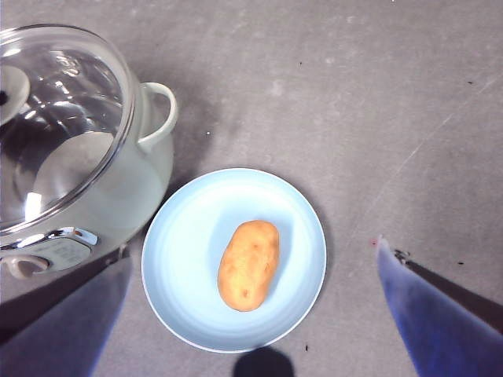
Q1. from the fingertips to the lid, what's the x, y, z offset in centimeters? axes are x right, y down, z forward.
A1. (-22.8, -13.8, 29.3)

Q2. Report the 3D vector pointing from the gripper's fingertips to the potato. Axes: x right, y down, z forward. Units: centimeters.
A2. (-0.9, 4.9, 21.2)

